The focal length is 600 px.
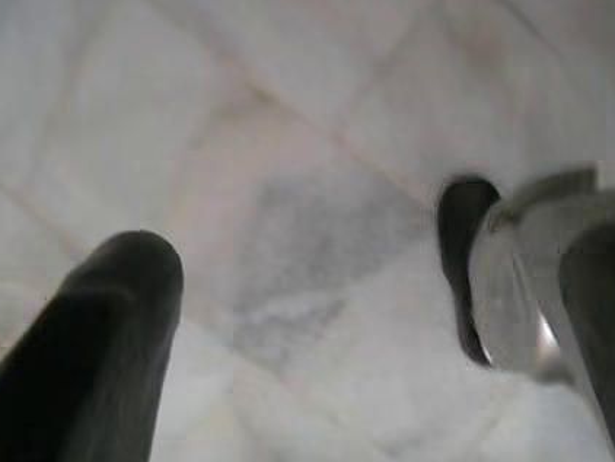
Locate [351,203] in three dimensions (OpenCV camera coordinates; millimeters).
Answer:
(44, -27, 586)

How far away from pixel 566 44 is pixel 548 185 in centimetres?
37.7

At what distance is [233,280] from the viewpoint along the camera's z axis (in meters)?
0.61

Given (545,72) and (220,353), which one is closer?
(545,72)

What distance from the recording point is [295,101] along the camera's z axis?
581mm

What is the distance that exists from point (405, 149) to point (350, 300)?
16.0 cm

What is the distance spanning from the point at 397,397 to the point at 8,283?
42.6 centimetres

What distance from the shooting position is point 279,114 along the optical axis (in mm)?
584

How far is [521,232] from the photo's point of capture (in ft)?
0.74

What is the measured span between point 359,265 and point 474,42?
240 millimetres

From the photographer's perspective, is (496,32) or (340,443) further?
(340,443)

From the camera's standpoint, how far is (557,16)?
21.36 inches

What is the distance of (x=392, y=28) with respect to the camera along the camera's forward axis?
1.841 feet

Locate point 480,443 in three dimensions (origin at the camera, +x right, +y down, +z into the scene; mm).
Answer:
(176, 217, 600)

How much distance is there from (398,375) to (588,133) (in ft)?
0.98

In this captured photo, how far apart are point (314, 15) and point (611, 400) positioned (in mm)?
537

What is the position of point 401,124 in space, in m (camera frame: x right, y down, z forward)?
(0.091, -0.103, 0.571)

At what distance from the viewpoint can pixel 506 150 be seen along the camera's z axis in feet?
1.85

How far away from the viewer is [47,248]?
2.071 ft

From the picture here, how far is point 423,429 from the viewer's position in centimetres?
60.4

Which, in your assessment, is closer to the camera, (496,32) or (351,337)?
(496,32)
